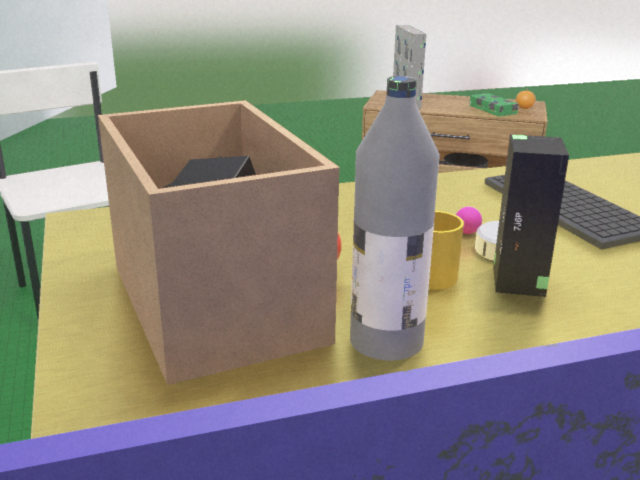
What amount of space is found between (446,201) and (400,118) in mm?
556

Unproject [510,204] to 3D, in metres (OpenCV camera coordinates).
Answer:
(0.241, -0.045, 0.920)

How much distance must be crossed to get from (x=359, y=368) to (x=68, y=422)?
1.018 feet

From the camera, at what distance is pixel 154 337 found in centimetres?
81.1

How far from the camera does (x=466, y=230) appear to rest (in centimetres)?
112.8

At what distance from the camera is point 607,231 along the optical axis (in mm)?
1119

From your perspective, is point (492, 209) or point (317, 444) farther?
point (492, 209)

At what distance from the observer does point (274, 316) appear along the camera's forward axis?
806 mm

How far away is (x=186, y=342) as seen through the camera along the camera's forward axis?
2.533 ft

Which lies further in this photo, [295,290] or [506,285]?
[506,285]

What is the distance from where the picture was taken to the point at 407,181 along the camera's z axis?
2.421ft

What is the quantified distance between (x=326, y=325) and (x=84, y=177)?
2123 mm

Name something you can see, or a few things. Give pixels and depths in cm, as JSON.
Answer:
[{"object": "ball", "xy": [470, 219], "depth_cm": 112.0}]

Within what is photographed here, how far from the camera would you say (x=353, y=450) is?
39.5 cm

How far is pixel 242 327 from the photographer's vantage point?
794 mm

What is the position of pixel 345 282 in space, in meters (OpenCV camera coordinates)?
(0.035, 0.058, 0.997)

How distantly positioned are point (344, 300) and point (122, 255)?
295 mm

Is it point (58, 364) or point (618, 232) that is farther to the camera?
point (618, 232)
